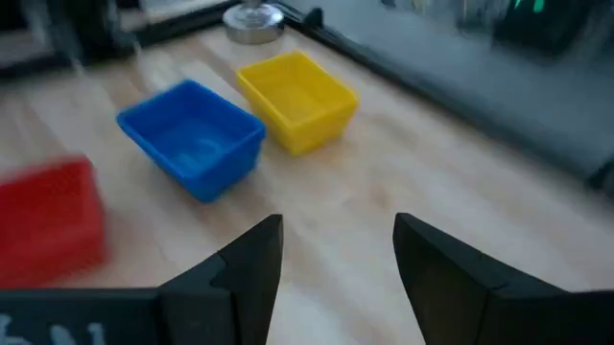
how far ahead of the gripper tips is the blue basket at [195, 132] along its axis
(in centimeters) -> 37.0 centimeters
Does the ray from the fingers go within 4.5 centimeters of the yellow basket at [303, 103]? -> yes
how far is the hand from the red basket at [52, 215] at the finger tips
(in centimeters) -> 40.2 centimeters
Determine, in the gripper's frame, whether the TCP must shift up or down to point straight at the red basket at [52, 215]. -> down
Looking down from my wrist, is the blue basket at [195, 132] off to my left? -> yes
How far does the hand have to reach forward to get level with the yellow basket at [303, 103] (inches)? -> 16.8 inches
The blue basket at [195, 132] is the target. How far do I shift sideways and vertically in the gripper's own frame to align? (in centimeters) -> left: 18.3 centimeters / down: 5.3 centimeters
